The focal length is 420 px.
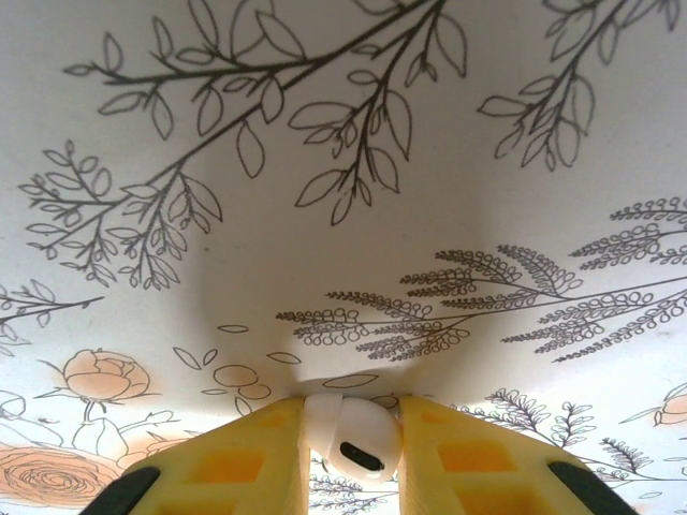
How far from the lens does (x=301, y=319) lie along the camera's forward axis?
0.073 m

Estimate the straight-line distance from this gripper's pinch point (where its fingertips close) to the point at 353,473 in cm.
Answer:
1.2

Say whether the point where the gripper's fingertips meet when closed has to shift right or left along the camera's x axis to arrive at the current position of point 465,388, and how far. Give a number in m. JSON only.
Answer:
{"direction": "right", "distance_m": 0.024}

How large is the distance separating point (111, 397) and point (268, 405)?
3.4 cm

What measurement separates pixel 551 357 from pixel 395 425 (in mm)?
34

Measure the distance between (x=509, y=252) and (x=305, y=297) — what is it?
0.033m

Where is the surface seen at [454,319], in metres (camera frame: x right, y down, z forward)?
(0.019, 0.011, 0.074)

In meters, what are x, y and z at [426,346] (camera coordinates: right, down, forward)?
(0.015, 0.017, 0.079)

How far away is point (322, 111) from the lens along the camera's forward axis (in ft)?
0.163

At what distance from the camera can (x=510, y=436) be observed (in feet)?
0.233

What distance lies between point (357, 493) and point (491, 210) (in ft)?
0.336

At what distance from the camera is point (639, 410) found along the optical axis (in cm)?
9.6

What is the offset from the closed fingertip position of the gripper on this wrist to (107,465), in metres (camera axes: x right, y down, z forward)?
(-0.064, 0.019, 0.016)

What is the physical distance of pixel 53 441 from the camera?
0.330 feet

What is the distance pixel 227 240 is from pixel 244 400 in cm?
4.4

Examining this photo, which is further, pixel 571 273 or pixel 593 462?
pixel 593 462

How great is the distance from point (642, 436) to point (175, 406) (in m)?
0.114

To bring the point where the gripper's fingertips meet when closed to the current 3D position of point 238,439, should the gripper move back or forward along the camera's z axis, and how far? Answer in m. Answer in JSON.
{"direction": "back", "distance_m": 0.021}

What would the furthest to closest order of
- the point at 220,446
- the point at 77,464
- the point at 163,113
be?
the point at 77,464, the point at 220,446, the point at 163,113

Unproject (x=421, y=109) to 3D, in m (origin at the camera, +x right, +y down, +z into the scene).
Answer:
(0.009, -0.017, 0.050)

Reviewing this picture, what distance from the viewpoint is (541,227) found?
0.061m

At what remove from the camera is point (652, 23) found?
44 millimetres

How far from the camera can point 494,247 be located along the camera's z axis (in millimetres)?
64

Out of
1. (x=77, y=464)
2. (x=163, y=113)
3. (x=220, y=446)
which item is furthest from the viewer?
(x=77, y=464)

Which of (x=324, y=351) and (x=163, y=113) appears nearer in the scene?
(x=163, y=113)

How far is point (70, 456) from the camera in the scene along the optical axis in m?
0.106
